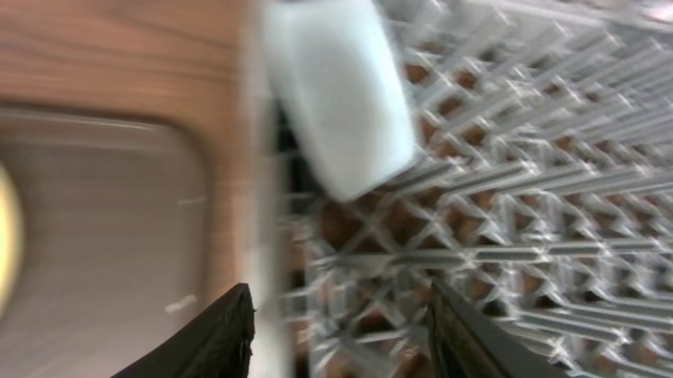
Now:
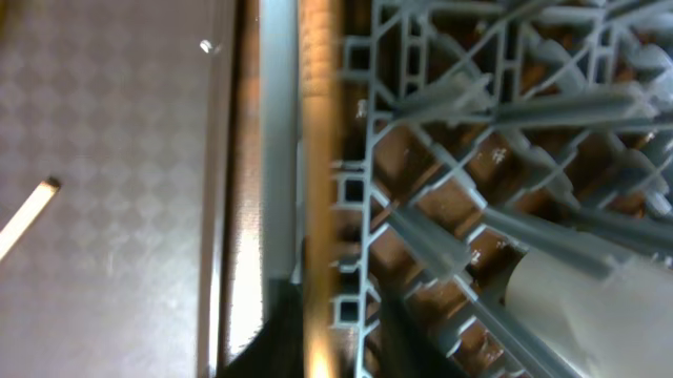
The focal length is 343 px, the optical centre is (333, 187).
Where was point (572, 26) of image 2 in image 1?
[440, 257]
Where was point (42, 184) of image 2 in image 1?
out of view
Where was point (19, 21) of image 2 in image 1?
[22, 290]
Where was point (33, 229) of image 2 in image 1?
out of view
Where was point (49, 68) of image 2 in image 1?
[42, 327]
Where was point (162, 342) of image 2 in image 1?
out of view
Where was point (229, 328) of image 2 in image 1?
out of view
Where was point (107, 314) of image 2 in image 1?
out of view
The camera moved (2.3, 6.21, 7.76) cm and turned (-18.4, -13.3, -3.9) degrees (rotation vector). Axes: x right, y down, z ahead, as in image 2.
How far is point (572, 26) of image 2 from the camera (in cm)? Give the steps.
In image 1: (440, 257)
Lens distortion: small
With the camera's turn undone = (440, 257) rotated by (18.4, 13.3, 3.9) degrees = (532, 157)
Disparity in y = 157 − 26 = 131 px
Pixels from centre = 157 − 187 = -30 px
Depth = (focal length × move down − pixels from centre × move ahead) / disparity = (343 × 6.21 − (-30) × 7.76) / 131 = (2130.03 − (-232.8)) / 131 = 2362.83 / 131 = 18.0 cm
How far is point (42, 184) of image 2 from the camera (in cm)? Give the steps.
In image 1: out of view, so can't triangulate
Depth ≈ 18.3 cm
